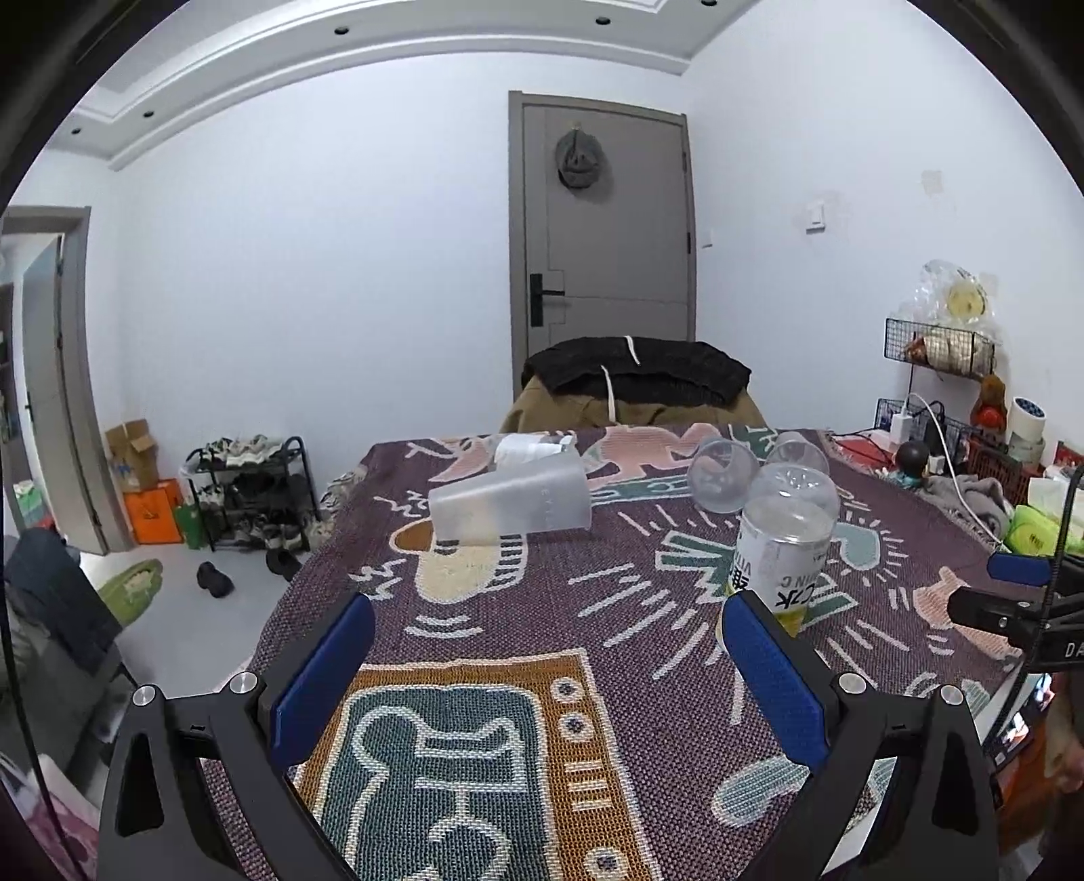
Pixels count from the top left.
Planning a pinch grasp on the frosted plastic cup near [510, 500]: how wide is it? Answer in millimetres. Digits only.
67

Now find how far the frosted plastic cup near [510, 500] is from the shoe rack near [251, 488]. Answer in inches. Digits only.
69.1

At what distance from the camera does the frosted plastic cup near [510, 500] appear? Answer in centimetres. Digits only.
39.7

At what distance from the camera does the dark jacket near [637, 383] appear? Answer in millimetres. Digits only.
856

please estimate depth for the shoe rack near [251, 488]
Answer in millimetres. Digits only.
1565

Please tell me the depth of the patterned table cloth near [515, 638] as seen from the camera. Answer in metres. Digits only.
0.285

